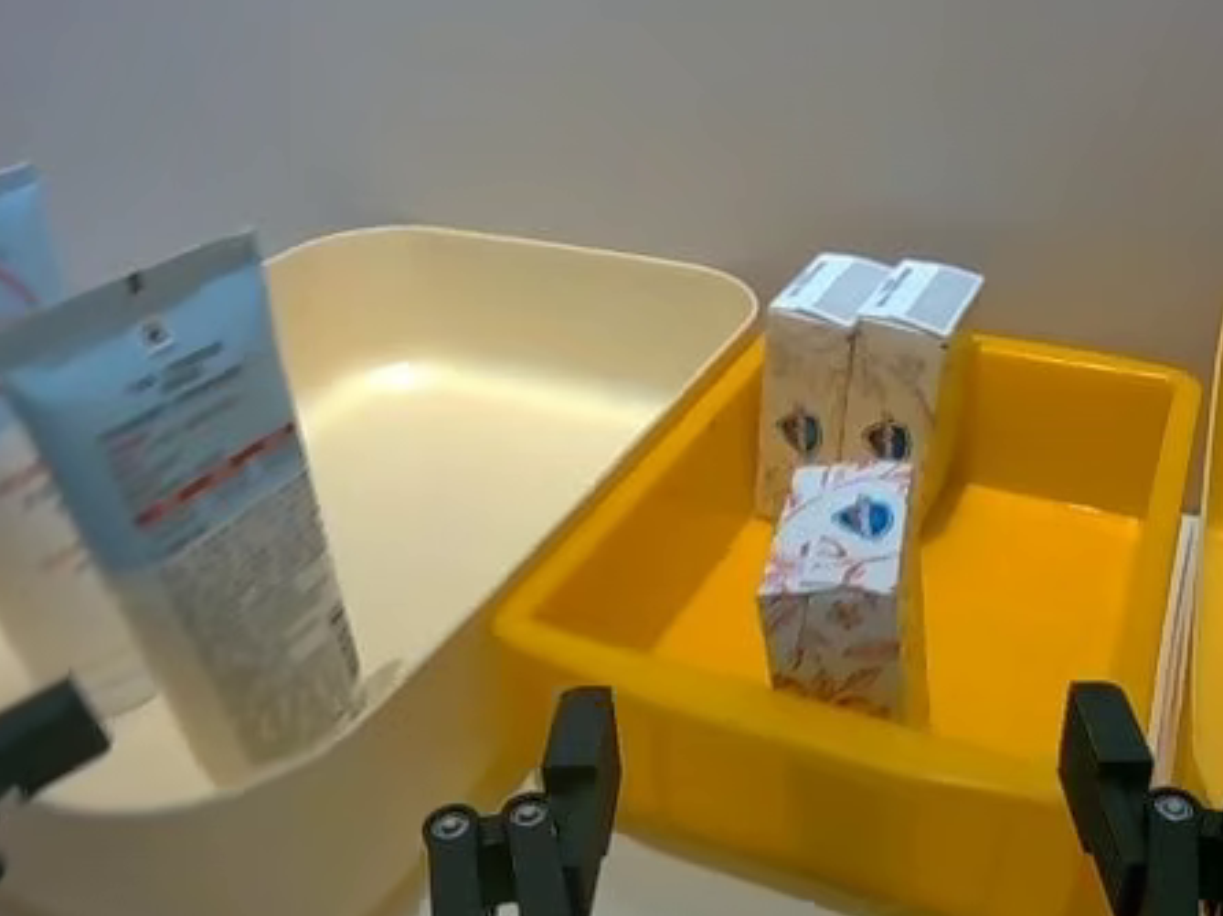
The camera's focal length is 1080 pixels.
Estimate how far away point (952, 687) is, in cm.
38.6
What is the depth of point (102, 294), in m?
0.245
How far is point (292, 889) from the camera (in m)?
0.275
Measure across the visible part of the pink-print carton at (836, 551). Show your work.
True size ≈ 6.7 cm
Opposite edges: (832, 468), (846, 706)
Size in pixels = √((846 − 832)² + (706 − 468)²) = 238 px
